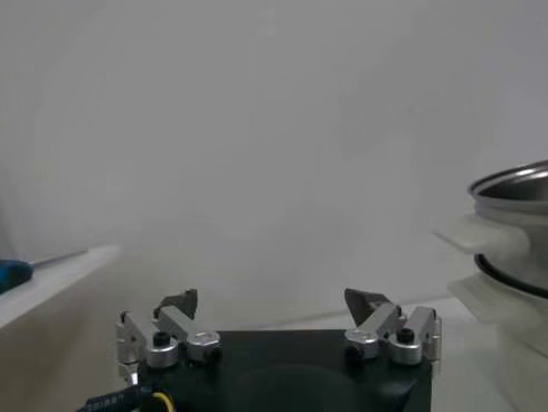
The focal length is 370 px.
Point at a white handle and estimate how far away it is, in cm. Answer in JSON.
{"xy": [476, 235], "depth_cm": 30.2}
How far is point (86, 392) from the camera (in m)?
0.715
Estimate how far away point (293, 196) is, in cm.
62.2
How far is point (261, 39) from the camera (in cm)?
59.5
